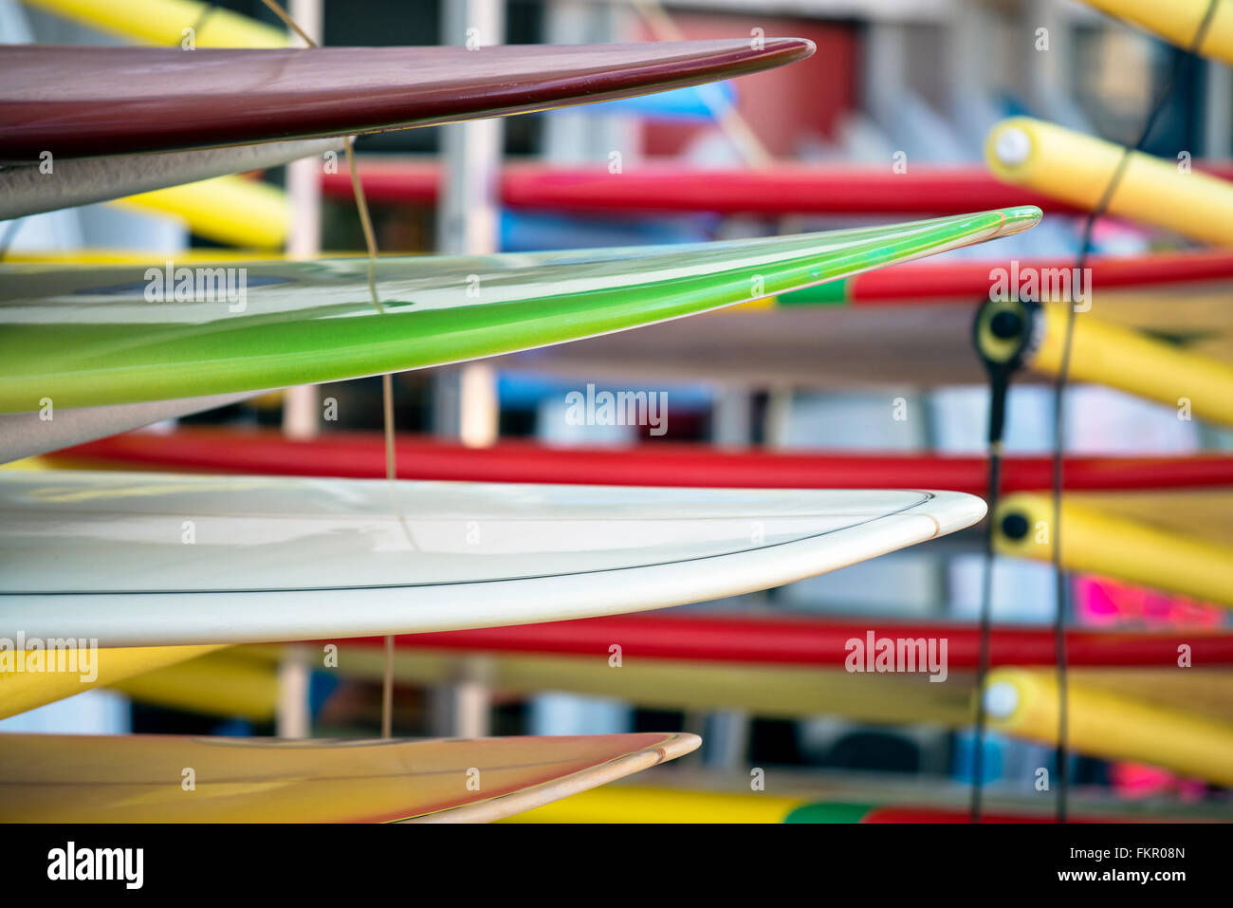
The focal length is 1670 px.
Prompt: depth check: the thin wire @ x=984, y=632 vs point x=46, y=432, which is farther
Return JSON.
Response: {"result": "thin wire @ x=984, y=632"}

Prompt: What distance separates point x=163, y=346 from the camera in meters? Return JSON.
Response: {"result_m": 1.33}

Prompt: What is the distance between the camera and point x=1142, y=527 in meters? Return JSON.
Response: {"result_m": 1.90}

Prompt: Determine whether point x=1169, y=751 is located at a distance greater than 4 metres from the camera. Return JSON.
Response: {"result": false}

